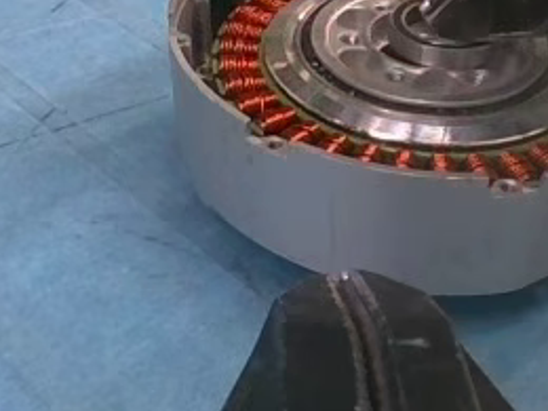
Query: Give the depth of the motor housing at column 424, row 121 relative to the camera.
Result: 135 mm.
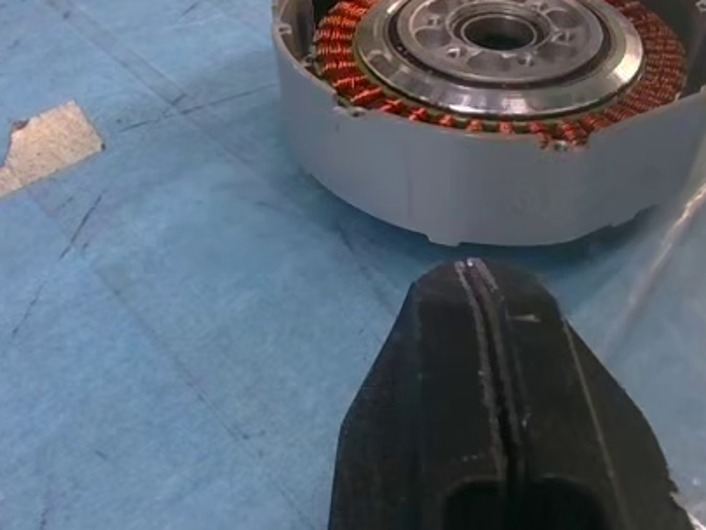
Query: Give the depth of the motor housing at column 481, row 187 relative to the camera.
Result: 119 mm.
